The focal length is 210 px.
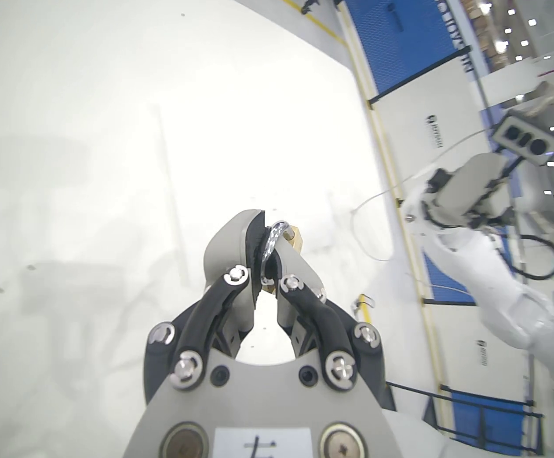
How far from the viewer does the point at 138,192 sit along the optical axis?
0.193 metres

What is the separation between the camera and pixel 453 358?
10.326ft

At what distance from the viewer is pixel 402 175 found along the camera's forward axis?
2876 millimetres

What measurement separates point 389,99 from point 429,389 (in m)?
4.375

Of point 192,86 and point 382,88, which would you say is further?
point 382,88

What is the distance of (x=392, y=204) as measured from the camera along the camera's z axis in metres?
2.902

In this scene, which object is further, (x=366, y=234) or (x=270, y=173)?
(x=366, y=234)

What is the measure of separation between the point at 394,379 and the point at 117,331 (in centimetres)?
311.6

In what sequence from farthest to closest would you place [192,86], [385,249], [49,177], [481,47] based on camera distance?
[481,47] → [385,249] → [192,86] → [49,177]

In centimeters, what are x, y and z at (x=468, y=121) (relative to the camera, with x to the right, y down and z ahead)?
(210.8, -117.9, 223.6)

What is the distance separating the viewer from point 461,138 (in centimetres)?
232.9

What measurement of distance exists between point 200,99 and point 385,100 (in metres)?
3.263

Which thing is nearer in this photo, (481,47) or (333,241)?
(333,241)

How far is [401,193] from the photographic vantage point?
2956 millimetres

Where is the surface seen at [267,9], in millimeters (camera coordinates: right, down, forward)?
(-72, -1735, 1569)

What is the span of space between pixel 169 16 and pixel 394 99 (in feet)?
10.575

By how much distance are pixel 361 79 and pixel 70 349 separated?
3589 mm

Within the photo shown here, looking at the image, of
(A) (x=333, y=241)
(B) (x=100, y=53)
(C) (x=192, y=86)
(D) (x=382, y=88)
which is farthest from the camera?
(D) (x=382, y=88)

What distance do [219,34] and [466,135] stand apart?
3070 mm

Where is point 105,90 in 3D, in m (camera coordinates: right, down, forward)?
(-0.161, -0.131, 0.180)

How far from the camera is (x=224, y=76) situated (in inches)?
11.25

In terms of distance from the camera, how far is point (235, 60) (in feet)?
0.997

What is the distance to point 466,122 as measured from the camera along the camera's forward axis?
2256 millimetres
